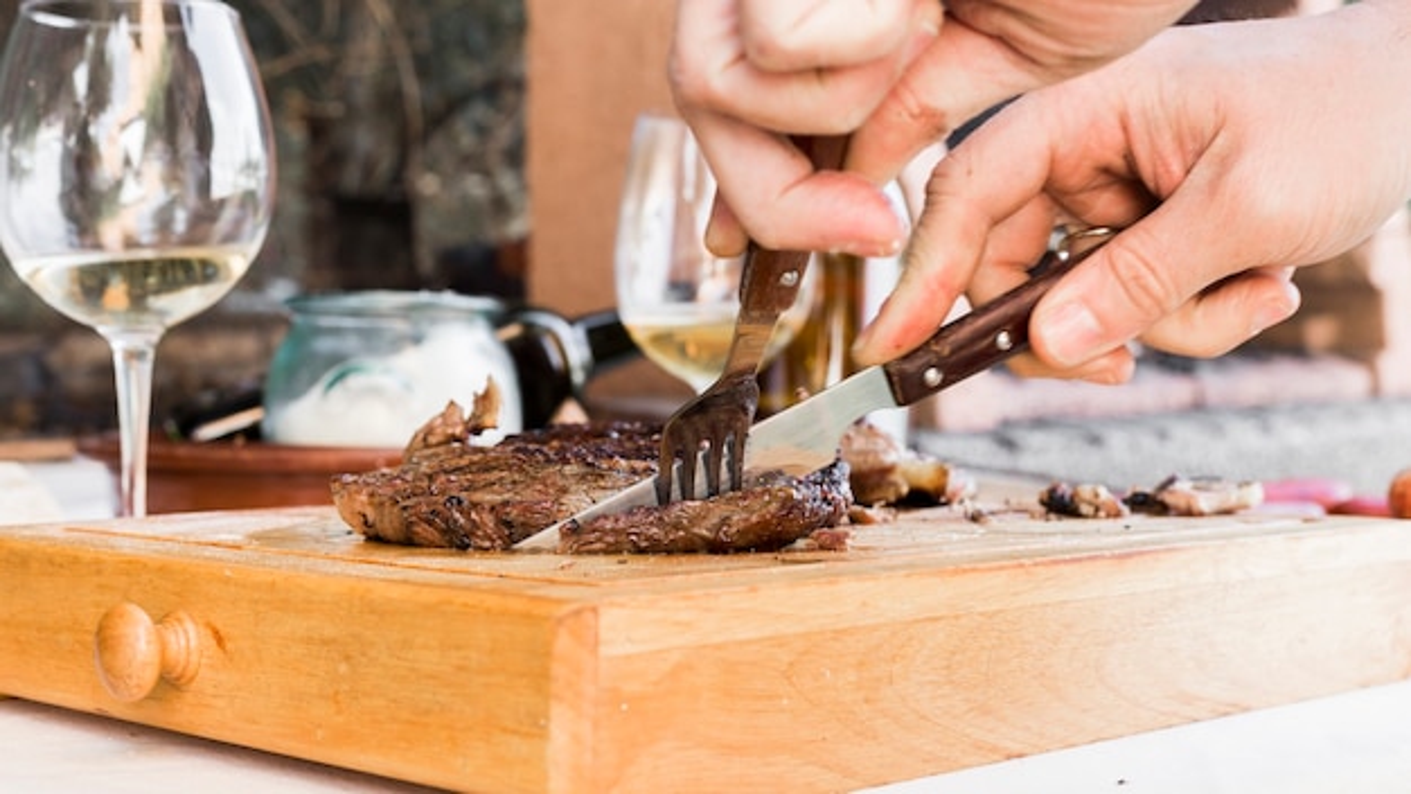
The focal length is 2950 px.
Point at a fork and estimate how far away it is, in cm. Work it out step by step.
Location: (738, 382)
Edges: (661, 504), (832, 138)
Apparent size = √((832 − 661)² + (504 − 138)²) = 404 px
Actual size ≈ 11.1 cm
Depth = focal length × actual size / apparent size = 2950 × 11.1 / 404 = 81.1 cm
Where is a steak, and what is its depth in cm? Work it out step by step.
Location: (566, 488)
Edges: (332, 483), (846, 506)
Apparent size = √((846 − 332)² + (506 − 483)²) = 515 px
Actual size ≈ 14.2 cm
Depth = focal length × actual size / apparent size = 2950 × 14.2 / 515 = 81.3 cm
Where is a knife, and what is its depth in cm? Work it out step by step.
Location: (880, 386)
Edges: (519, 549), (1114, 233)
Apparent size = √((1114 − 519)² + (549 − 233)²) = 674 px
Actual size ≈ 19.3 cm
Depth = focal length × actual size / apparent size = 2950 × 19.3 / 674 = 84.5 cm
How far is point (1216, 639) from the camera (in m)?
0.842
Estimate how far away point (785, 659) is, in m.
0.723
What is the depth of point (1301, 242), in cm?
84.2
